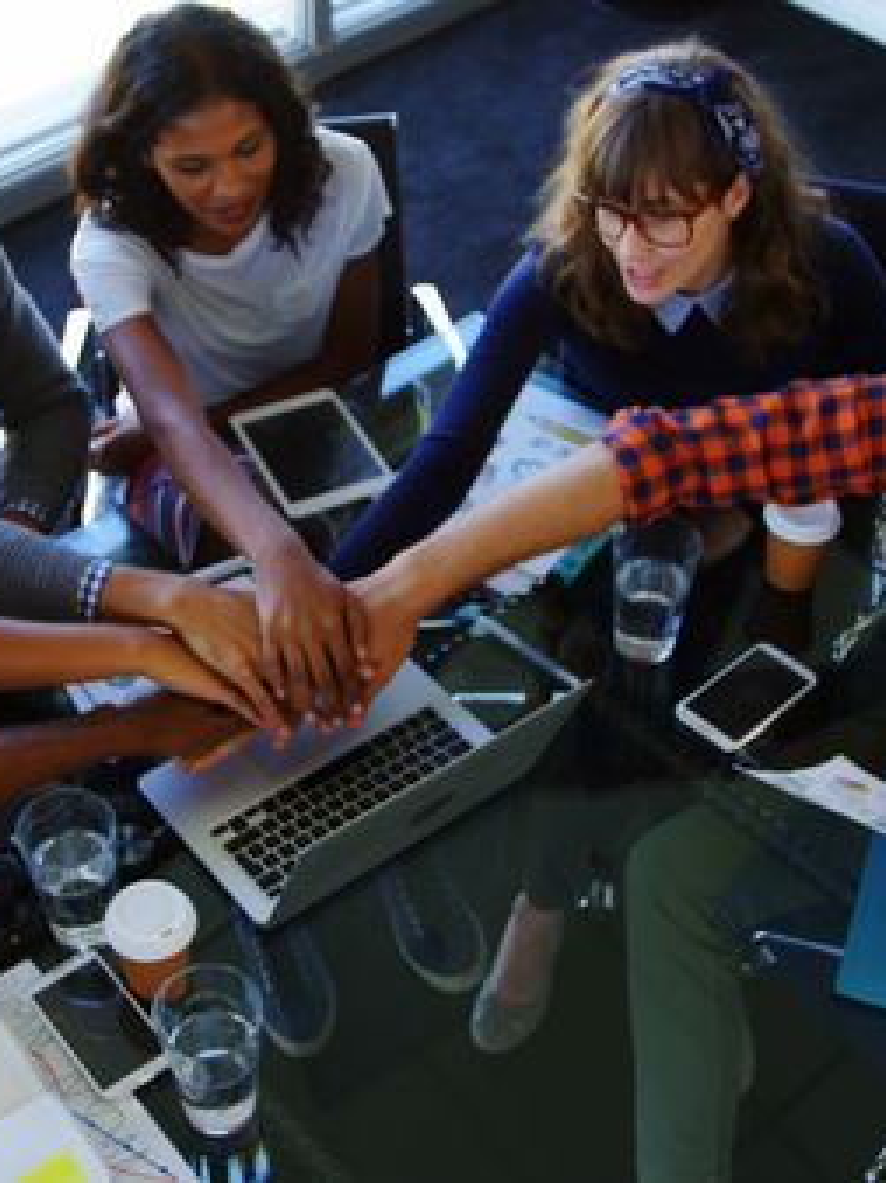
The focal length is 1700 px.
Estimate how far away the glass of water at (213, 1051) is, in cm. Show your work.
Edges: (191, 962), (245, 1130)
Real span across the line of sight: about 16.3 cm
Span in the image = sqrt((245 - 191)^2 + (1130 - 962)^2) = 176 px
Distance from the camera = focal length * real span / span in the image = 1700 * 16.3 / 176 = 157.4 cm
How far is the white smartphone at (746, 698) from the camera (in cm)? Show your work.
Edges: (697, 737), (793, 656)
Real span across the line of sight: about 14.4 cm
Span in the image = sqrt((793 - 697)^2 + (737 - 656)^2) = 126 px
Distance from the camera = focal length * real span / span in the image = 1700 * 14.4 / 126 = 194.3 cm
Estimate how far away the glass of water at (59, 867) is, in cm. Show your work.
Edges: (36, 793), (103, 941)
Real span across the line of sight: about 16.9 cm
Span in the image = sqrt((103 - 36)^2 + (941 - 793)^2) = 162 px
Distance from the camera = focal length * real span / span in the image = 1700 * 16.9 / 162 = 177.3 cm
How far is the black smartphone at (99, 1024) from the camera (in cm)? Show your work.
Edges: (60, 963), (147, 1083)
Real span across the line of sight: about 14.1 cm
Span in the image = sqrt((147 - 60)^2 + (1083 - 963)^2) = 148 px
Distance from the camera = focal length * real span / span in the image = 1700 * 14.1 / 148 = 162.0 cm
